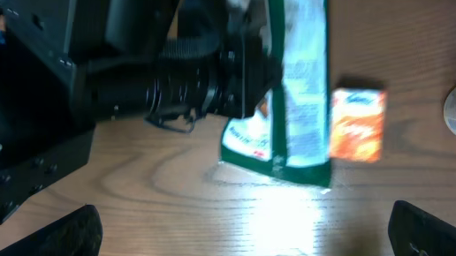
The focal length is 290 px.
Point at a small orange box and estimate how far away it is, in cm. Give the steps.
Position in the image: (359, 103)
Opposite edges: (353, 160), (359, 89)
Size in the image = sqrt((359 - 353)^2 + (160 - 89)^2) = 71 px
True size ≈ 7.6 cm
Depth = focal length * true size / size in the image = 290 * 7.6 / 71 = 31.0 cm
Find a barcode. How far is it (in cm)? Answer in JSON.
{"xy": [452, 123], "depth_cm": 28.1}
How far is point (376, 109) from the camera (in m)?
0.295
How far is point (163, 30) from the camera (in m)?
0.155
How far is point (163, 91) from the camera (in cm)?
18.9
